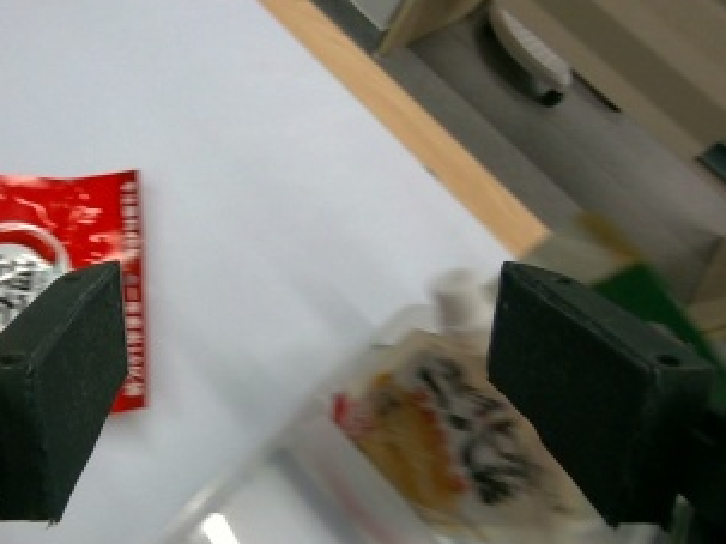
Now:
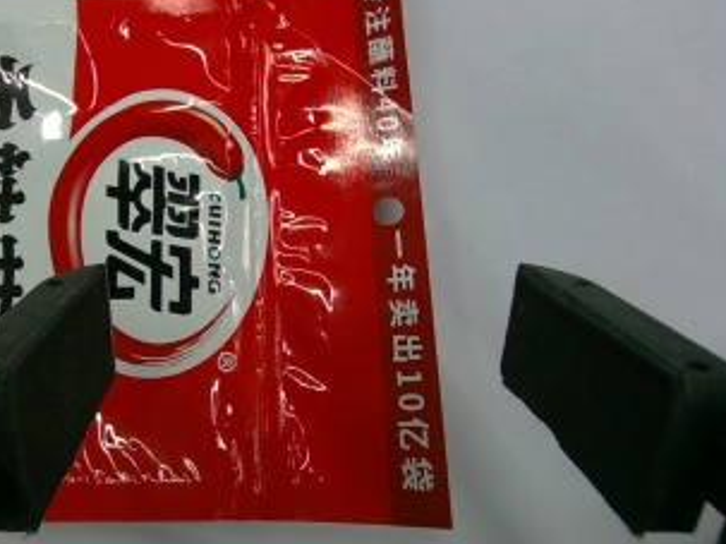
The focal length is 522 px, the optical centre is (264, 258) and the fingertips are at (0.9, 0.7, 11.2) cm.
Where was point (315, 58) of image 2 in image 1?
[98, 213]
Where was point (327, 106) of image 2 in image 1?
[102, 234]
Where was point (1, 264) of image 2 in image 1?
out of view
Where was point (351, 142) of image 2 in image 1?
[113, 250]
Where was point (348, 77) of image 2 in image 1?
[113, 222]
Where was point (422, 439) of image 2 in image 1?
[139, 374]
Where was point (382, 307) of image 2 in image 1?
[123, 321]
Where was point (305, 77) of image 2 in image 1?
[92, 221]
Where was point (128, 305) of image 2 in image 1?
out of view
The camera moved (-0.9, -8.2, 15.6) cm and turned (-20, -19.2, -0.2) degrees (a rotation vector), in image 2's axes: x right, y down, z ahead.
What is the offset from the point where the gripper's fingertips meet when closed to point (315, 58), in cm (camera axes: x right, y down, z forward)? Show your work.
In image 1: (98, 213)
Lens distortion: small
Corrected for the turn = (98, 213) rotated by (20, 19.2, 0.2) degrees = (274, 21)
Parallax in x = 274 - 315 = -41 px
Pixels from centre = 274 - 264 = 10 px
Depth = (focal length · move right - pixels from centre · move ahead) / parallax = (522 · (-0.9) - 10 · 15.6) / (-41) = (-469.8 - 156) / (-41) = -625.8 / (-41) = 15.3 cm
Right of the camera = (x - centre x) · depth / focal length = (315 - 264) · 15.3 / 522 = 1.5 cm
Down from the camera = (y - centre y) · depth / focal length = (58 - 258) · 15.3 / 522 = -5.9 cm
From the fingertips = (right, down, depth) - fingertips = (1.5, -5.9, 15.3) - (0.9, 0.7, 11.2) = (0.6, -6.6, 4.1) cm
Between the fingers? no
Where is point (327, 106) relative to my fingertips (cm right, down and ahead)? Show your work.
In image 1: (102, 234)
Lens distortion: small
Corrected for the turn = (102, 234) rotated by (20, 19.2, 0.2) degrees = (279, 44)
Parallax in y = 44 - 106 = -62 px
Pixels from centre = 44 - 258 = -214 px
Depth = (focal length · move down - pixels from centre · move ahead) / parallax = (522 · (-8.2) - (-214) · 15.6) / (-62) = (-4280.4 - (-3338.4)) / (-62) = -942 / (-62) = 15.2 cm
Right of the camera = (x - centre x) · depth / focal length = (327 - 264) · 15.2 / 522 = 1.8 cm
Down from the camera = (y - centre y) · depth / focal length = (106 - 258) · 15.2 / 522 = -4.4 cm
From the fingertips = (right, down, depth) - fingertips = (1.8, -4.4, 15.2) - (0.9, 0.7, 11.2) = (0.9, -5.1, 4.0) cm
Between the fingers? no
